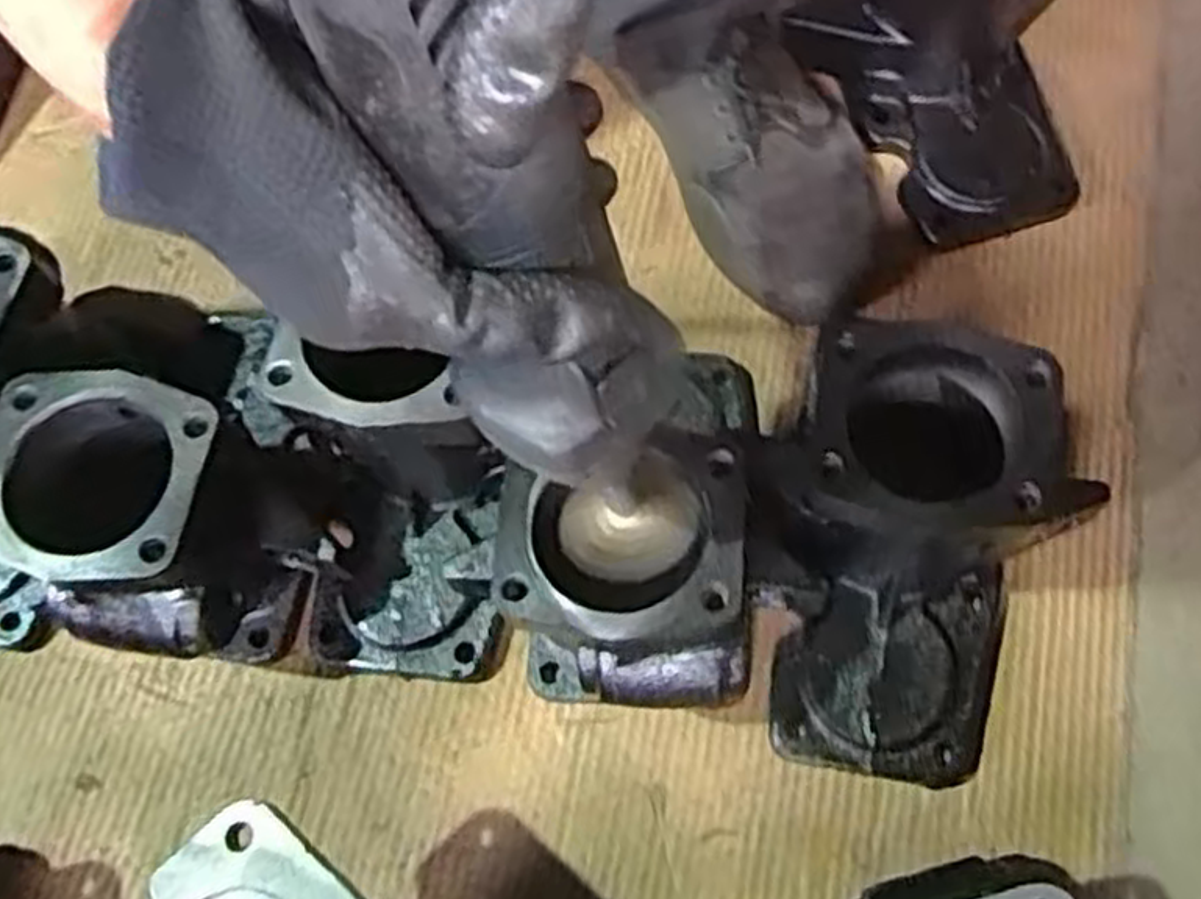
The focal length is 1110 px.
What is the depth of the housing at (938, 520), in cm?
50.5
